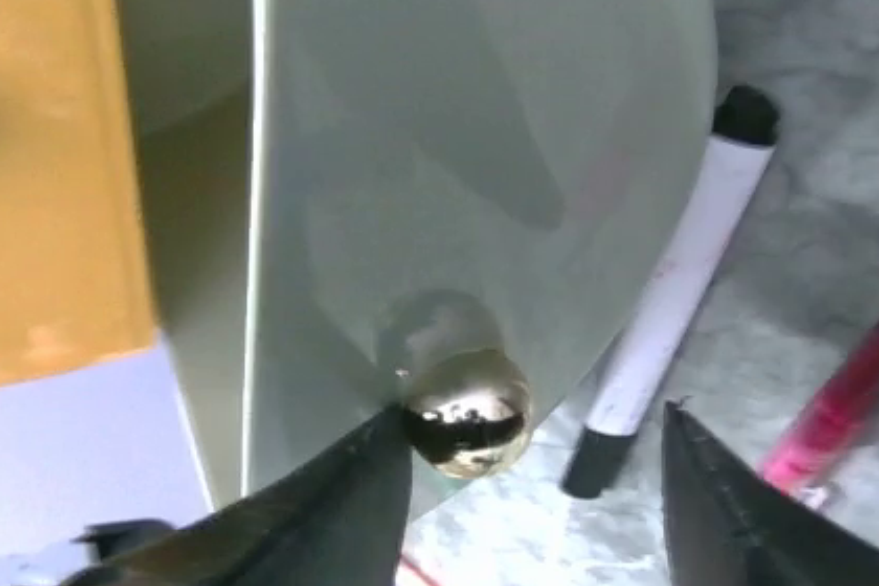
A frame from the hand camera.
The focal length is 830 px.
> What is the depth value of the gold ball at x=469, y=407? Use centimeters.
Around 13 centimeters.
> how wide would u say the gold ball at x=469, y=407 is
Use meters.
I'd estimate 0.02 meters.
